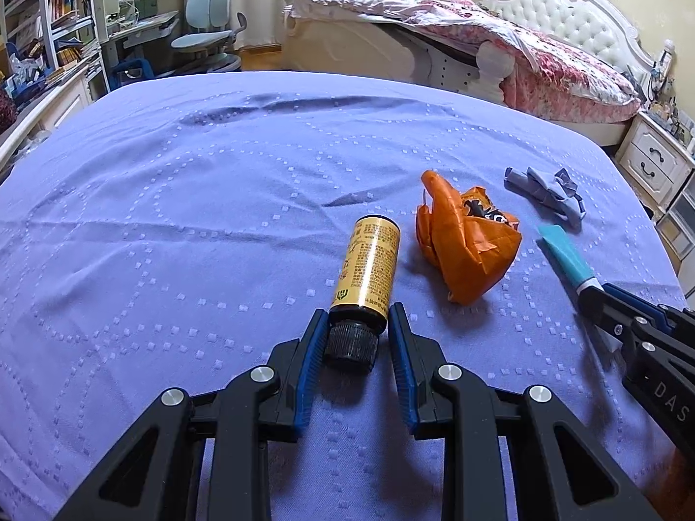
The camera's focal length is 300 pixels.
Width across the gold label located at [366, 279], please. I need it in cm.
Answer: roughly 2.2 cm
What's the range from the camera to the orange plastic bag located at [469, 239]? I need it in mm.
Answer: About 124 mm.
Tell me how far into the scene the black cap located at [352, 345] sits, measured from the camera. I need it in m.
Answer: The camera is 0.106 m from the black cap located at [352, 345].
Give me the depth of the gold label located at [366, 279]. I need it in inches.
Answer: 4.7 in from the camera.
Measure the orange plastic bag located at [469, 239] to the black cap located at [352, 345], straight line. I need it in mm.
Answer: It's about 66 mm.
